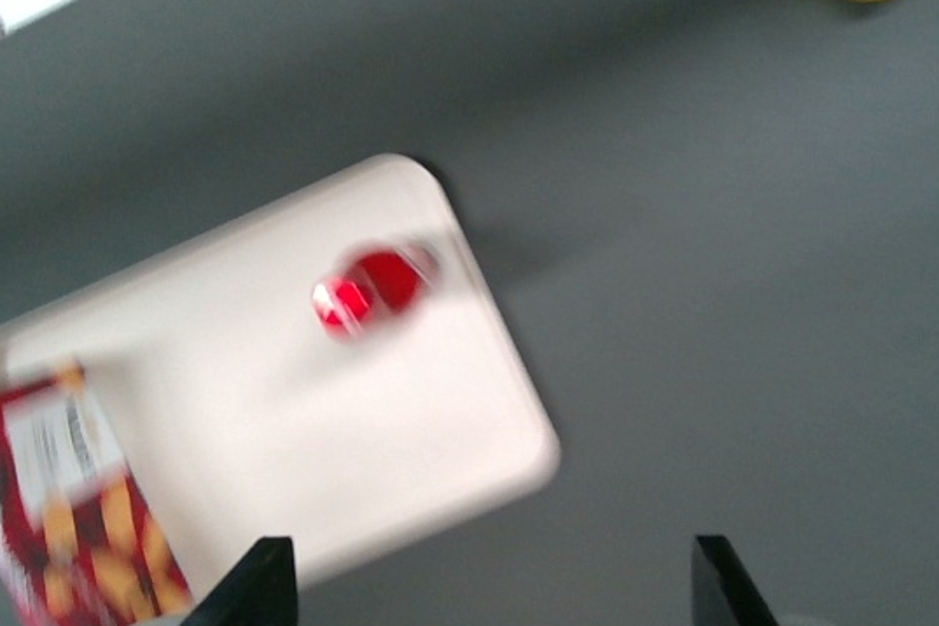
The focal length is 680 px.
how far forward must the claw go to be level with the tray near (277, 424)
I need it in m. 0.350
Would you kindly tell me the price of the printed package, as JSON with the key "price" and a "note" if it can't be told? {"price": null, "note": "The price can't be told from the photo."}
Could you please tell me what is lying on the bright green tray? The tray is actually whitish rather than green, and a small shiny object and a printed package are on it.
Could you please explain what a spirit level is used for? A spirit level is used to check whether a surface is perfectly horizontal or vertical.
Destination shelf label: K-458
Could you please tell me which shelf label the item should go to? The item should go to the shelf labelled K-458.
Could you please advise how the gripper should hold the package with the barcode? Gently, without crushing it.
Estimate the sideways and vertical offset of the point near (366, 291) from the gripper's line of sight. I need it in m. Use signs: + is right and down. [-0.085, -0.038]
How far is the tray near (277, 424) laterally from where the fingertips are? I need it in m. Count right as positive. -0.184
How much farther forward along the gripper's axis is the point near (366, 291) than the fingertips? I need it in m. 0.241
